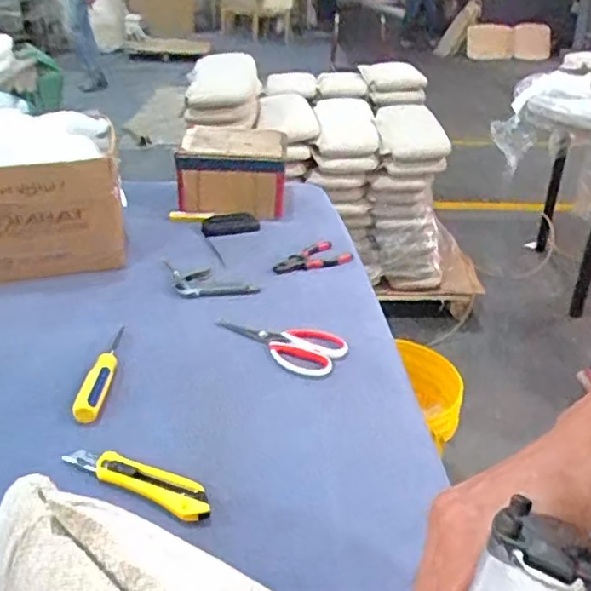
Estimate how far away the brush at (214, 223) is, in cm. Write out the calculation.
Opposite edges: (169, 219), (259, 221)
Actual span across the view ≈ 17.4 cm
Span in pixels = √((259 - 169)² + (221 - 219)²) = 90 px
Focal length ≈ 640 px
Distance = focal length · actual span / span in pixels = 640 · 17.4 / 90 = 123.7 cm
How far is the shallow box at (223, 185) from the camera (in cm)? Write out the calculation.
Opposite edges: (176, 181), (284, 190)
Actual span across the view ≈ 21.4 cm
Span in pixels = √((284 - 176)² + (190 - 181)²) = 108 px
Distance = focal length · actual span / span in pixels = 640 · 21.4 / 108 = 126.8 cm
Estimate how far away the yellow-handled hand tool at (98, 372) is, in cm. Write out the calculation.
Opposite edges: (122, 325), (79, 423)
Actual span across the view ≈ 13.6 cm
Span in pixels = √((122 - 79)² + (423 - 325)²) = 107 px
Distance = focal length · actual span / span in pixels = 640 · 13.6 / 107 = 81.3 cm
